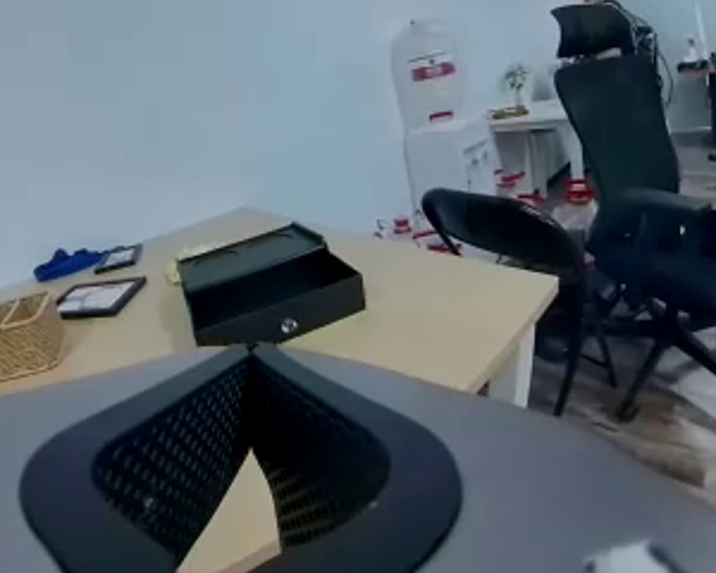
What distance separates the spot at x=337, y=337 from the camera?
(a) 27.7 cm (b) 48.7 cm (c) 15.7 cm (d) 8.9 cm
(b)
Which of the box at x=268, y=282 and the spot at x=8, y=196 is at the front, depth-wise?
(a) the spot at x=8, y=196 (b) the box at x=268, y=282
(b)
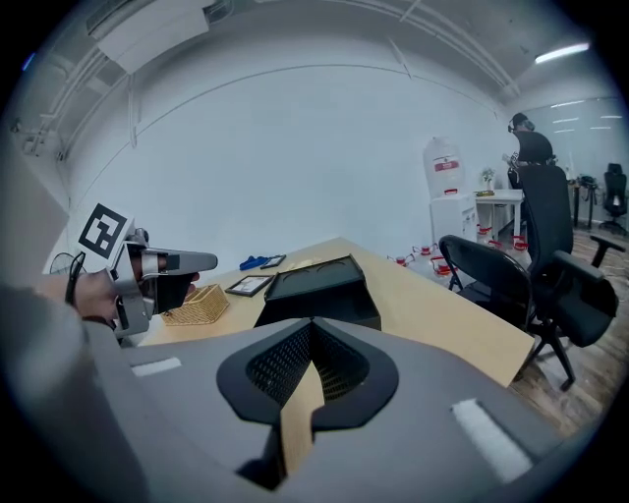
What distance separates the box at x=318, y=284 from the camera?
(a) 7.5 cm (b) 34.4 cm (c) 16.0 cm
(b)
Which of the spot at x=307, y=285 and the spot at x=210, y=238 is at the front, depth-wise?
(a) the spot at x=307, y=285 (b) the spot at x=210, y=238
(a)
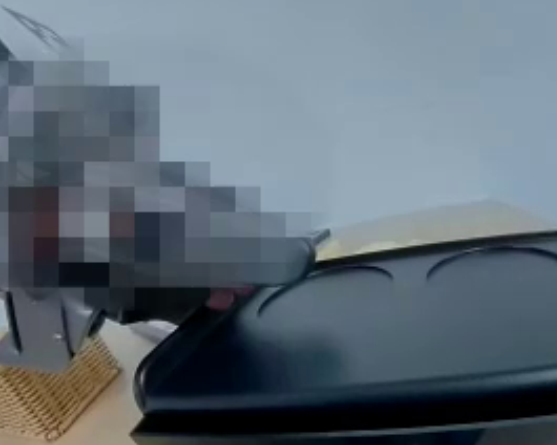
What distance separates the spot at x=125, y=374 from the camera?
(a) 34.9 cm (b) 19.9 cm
(a)
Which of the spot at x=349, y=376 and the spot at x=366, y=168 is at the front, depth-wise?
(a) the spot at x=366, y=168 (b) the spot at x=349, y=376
(b)
